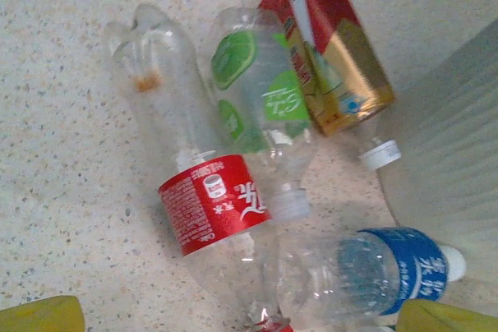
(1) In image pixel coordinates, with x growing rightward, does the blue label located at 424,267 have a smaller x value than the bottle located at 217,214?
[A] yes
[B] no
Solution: [B] no
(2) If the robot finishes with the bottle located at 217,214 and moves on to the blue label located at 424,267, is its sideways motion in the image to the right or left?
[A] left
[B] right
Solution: [B] right
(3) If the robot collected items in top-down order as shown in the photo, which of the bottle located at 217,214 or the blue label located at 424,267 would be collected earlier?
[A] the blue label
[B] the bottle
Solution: [B] the bottle
